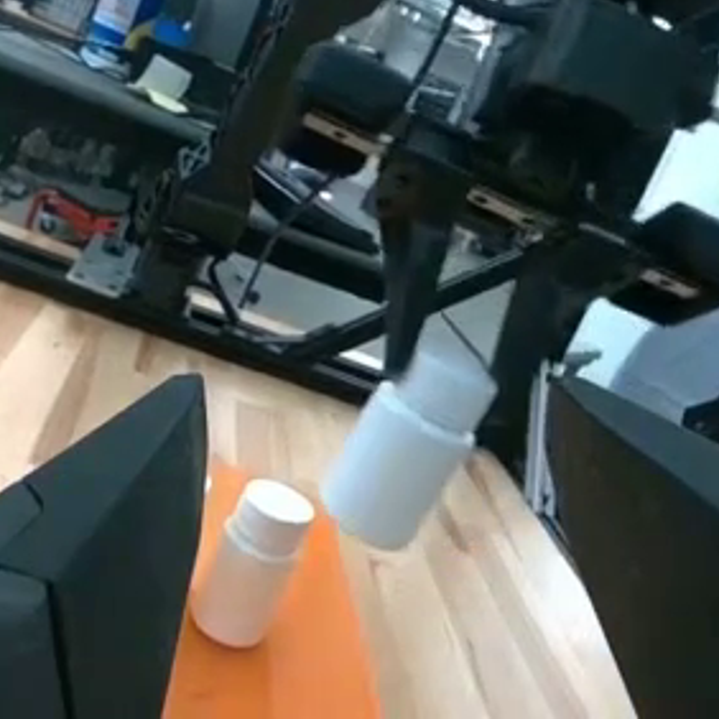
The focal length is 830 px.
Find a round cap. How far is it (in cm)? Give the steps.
Position in the image: (274, 516)
Edge pixels: (241, 503), (305, 535)
Span in pixels = √((305 - 241)² + (535 - 503)²) = 72 px
Physical span ≈ 3.4 cm
Depth = focal length · physical span / span in pixels = 830 · 3.4 / 72 = 39.2 cm
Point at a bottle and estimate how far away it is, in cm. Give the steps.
Position in the image: (238, 595)
Edge pixels: (217, 641), (286, 488)
Span in pixels = √((286 - 217)² + (641 - 488)²) = 168 px
Physical span ≈ 7.9 cm
Depth = focal length · physical span / span in pixels = 830 · 7.9 / 168 = 39.0 cm
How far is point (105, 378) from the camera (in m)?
0.62
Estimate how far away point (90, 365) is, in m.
0.63
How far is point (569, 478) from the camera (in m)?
0.10
